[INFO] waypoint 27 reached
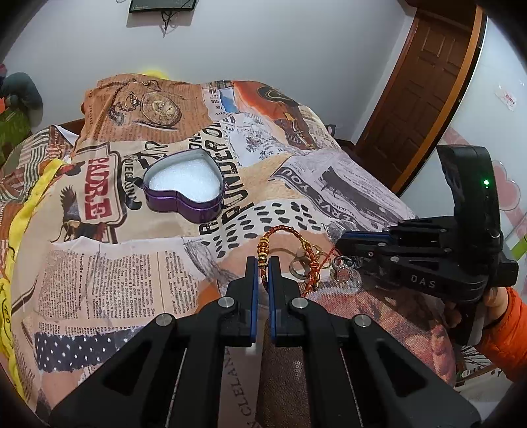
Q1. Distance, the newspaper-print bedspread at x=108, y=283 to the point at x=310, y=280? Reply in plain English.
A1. Straight-line distance, the newspaper-print bedspread at x=108, y=283 to the point at x=310, y=280: 18.1 cm.

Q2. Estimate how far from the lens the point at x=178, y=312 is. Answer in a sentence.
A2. The range from the camera to the point at x=178, y=312 is 14.4 cm.

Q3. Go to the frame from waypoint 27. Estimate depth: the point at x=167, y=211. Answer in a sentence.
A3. The z-distance from the camera to the point at x=167, y=211 is 22.3 cm.

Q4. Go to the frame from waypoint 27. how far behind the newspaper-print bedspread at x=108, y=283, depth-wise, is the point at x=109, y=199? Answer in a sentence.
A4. Measured from the camera, the point at x=109, y=199 sits behind the newspaper-print bedspread at x=108, y=283 by 6.6 cm.

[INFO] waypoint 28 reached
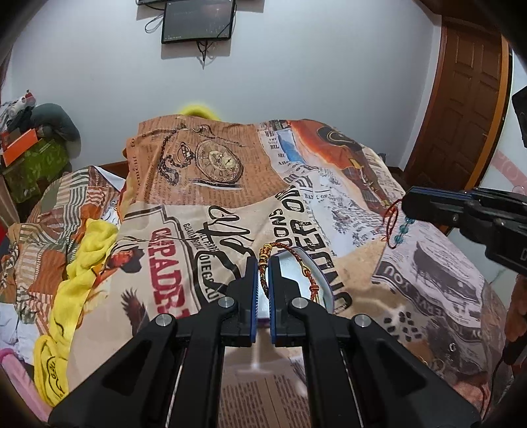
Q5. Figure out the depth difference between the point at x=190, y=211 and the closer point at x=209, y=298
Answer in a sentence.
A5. Relative to the point at x=209, y=298, the point at x=190, y=211 is further back by 18.3 cm.

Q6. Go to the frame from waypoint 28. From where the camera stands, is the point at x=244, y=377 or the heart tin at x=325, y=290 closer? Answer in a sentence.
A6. Between the point at x=244, y=377 and the heart tin at x=325, y=290, the one closer to the camera is the point at x=244, y=377.

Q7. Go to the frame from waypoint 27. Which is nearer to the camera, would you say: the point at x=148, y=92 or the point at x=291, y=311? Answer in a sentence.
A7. Of the two, the point at x=148, y=92 and the point at x=291, y=311, the one nearest the camera is the point at x=291, y=311.

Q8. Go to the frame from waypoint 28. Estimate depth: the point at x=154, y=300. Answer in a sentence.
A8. The depth of the point at x=154, y=300 is 18.0 cm.

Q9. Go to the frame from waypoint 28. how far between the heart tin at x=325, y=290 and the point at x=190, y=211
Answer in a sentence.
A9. The vector from the heart tin at x=325, y=290 to the point at x=190, y=211 has a length of 29.5 cm.

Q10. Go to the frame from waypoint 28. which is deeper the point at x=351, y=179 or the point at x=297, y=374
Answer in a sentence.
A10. Depth comparison of the point at x=351, y=179 and the point at x=297, y=374: the farther is the point at x=351, y=179.

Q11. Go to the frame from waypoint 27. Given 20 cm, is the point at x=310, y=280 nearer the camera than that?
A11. yes

